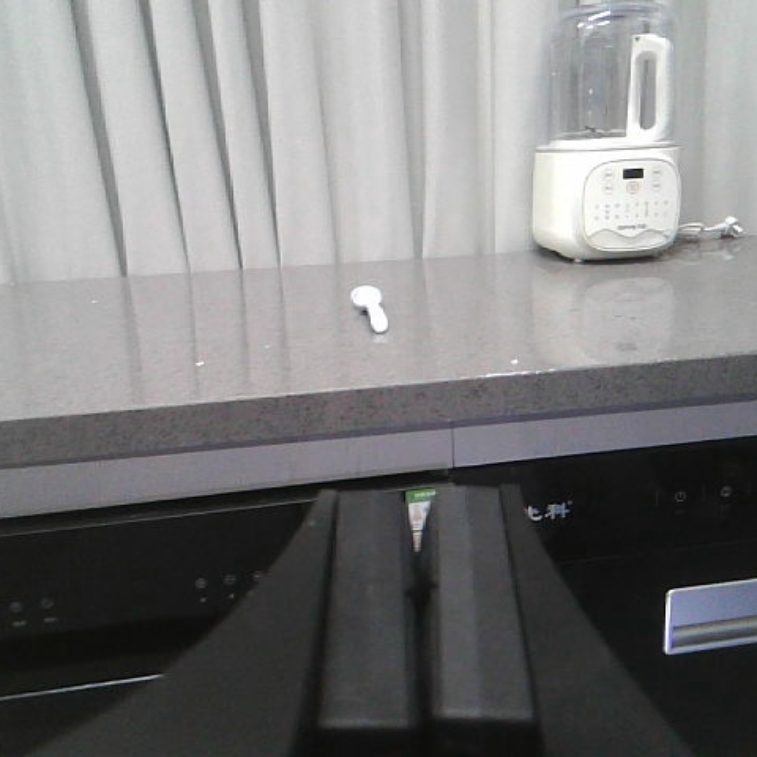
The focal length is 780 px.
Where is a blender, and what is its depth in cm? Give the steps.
Position in the image: (604, 172)
Opposite edges: (552, 130), (672, 130)
Span in the image = 672 - 552 = 120 px
Real span ≈ 17.6 cm
Distance = focal length * real span / span in the image = 780 * 17.6 / 120 = 114.4 cm
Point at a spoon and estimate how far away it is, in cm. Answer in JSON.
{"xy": [366, 295], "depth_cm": 94.7}
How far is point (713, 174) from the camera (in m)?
1.356
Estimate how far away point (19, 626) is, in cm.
67.0
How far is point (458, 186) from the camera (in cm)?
128.2
